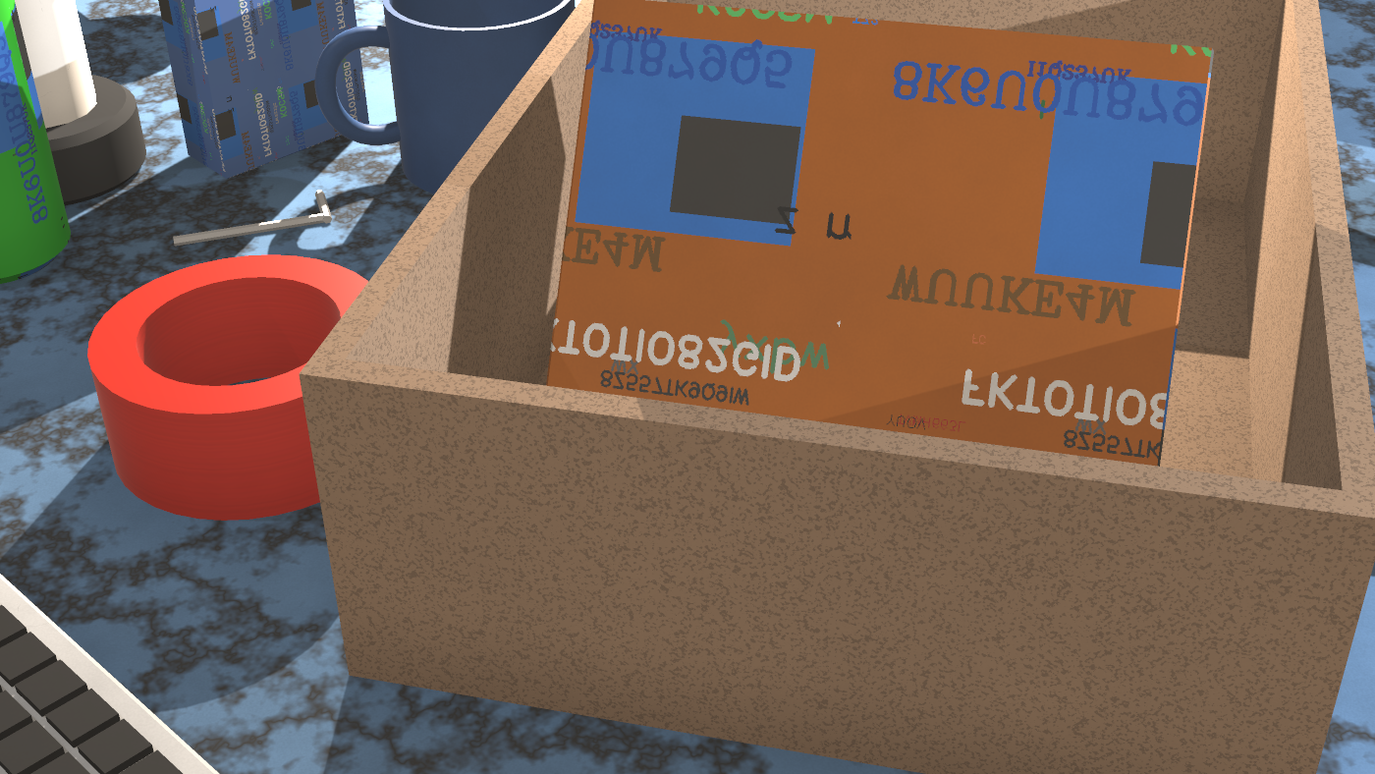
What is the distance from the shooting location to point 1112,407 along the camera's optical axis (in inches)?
21.81

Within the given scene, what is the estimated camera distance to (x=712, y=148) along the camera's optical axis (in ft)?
1.91

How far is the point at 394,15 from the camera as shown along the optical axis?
809 millimetres

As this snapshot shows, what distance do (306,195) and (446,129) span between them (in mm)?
81

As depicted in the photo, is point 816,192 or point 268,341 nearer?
point 816,192

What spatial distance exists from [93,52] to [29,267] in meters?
0.26

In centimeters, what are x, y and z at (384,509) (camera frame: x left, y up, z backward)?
(9.2, -3.7, -53.1)

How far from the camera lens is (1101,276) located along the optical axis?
0.56m

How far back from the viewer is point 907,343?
1.861 ft

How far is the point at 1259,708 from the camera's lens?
492 mm

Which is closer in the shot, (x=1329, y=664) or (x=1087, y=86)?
(x=1329, y=664)

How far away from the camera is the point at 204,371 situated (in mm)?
707

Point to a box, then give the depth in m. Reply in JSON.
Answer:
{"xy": [882, 224], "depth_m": 0.569}

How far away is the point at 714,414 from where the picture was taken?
48.9cm

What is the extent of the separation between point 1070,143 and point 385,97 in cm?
48.2

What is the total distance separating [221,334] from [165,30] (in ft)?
0.71

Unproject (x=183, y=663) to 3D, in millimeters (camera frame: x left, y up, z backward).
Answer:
(168, -92, -582)

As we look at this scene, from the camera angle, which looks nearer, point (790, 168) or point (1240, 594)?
point (1240, 594)

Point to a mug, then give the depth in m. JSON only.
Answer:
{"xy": [442, 74], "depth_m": 0.808}
